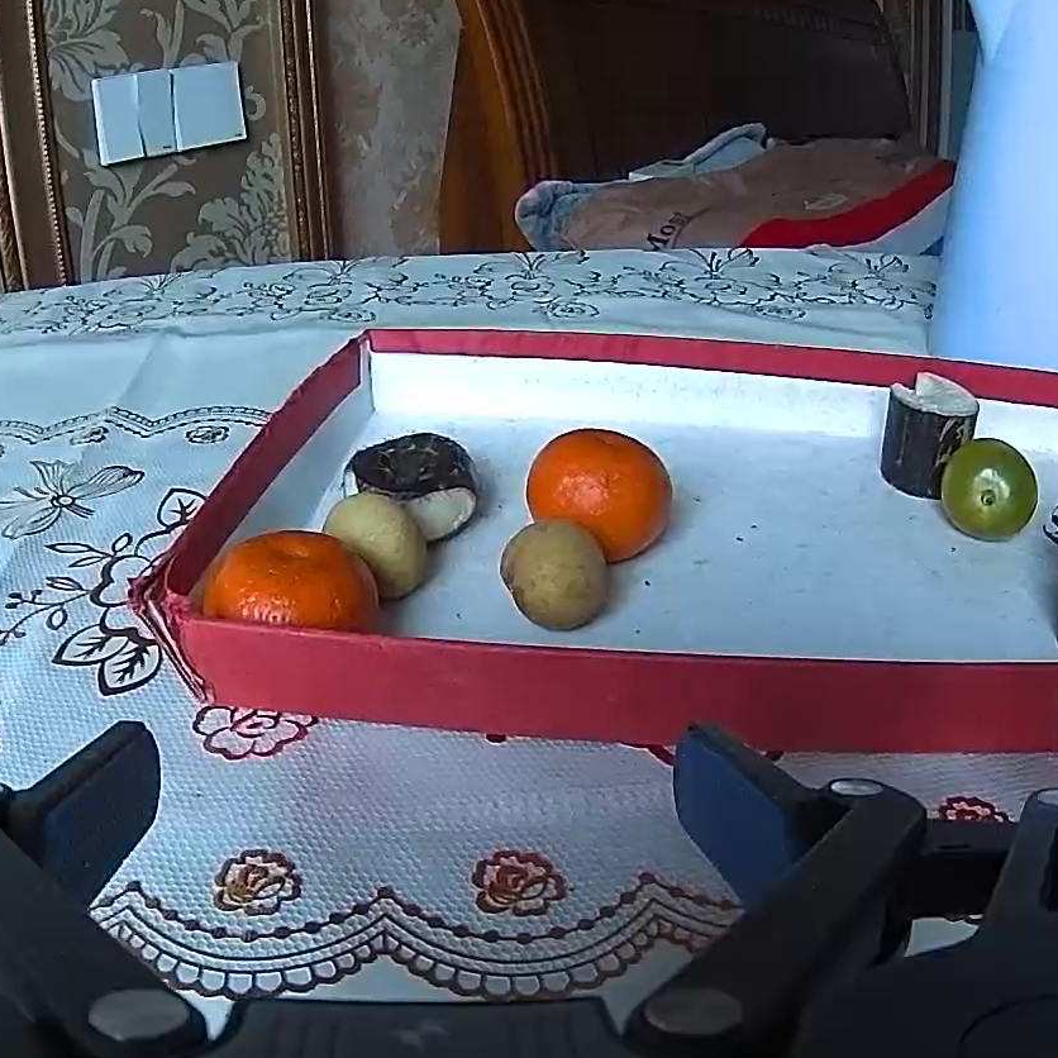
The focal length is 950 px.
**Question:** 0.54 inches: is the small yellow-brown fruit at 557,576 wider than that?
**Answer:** yes

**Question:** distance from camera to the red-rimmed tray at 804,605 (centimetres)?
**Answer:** The camera sees the red-rimmed tray at 804,605 at a depth of 25.6 centimetres.

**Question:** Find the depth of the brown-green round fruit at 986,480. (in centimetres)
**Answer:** The estimated depth of the brown-green round fruit at 986,480 from the camera is 26.3 centimetres.

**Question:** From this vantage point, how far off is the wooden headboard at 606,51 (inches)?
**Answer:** Looking through the camera, the wooden headboard at 606,51 is about 50.1 inches away.

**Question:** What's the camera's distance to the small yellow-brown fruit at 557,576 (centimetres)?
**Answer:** Looking through the camera, the small yellow-brown fruit at 557,576 is about 24.1 centimetres away.

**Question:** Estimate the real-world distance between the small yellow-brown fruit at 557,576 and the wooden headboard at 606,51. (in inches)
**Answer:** The straight-line distance between the small yellow-brown fruit at 557,576 and the wooden headboard at 606,51 is 49.9 inches.

